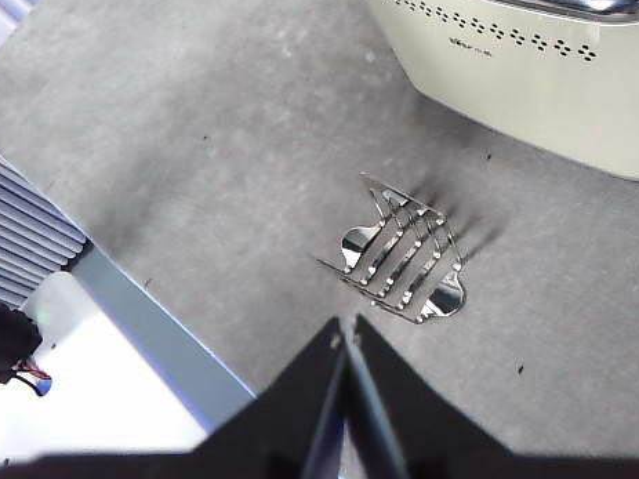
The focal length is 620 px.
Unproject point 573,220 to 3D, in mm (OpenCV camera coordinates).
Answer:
(177, -13, 428)

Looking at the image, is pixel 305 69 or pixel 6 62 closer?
pixel 305 69

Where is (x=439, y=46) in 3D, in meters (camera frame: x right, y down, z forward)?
(0.080, -0.129, 0.406)

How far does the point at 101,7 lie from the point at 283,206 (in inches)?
18.94

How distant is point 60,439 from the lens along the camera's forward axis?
565mm

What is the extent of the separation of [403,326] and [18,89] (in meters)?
0.663

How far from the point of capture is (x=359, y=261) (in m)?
0.496

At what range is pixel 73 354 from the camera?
60.1 centimetres

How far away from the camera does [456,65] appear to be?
1.356 ft

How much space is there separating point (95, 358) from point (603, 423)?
43.1 cm

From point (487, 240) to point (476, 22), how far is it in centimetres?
16.6

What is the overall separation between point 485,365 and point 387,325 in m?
0.079

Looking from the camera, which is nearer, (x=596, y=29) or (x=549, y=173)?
(x=596, y=29)

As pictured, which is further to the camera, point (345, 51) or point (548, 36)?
point (345, 51)

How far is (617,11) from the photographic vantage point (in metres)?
0.276

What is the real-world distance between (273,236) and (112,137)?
279mm

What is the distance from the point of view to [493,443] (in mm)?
83

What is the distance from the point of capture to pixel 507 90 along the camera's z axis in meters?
0.395

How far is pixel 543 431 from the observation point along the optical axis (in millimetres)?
385

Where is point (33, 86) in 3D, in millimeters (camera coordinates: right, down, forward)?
(-375, -202, 833)

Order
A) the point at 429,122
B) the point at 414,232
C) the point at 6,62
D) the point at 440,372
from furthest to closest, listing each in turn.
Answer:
the point at 6,62
the point at 429,122
the point at 414,232
the point at 440,372

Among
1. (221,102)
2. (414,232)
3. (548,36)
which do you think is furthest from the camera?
(221,102)

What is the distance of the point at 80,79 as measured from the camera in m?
0.792
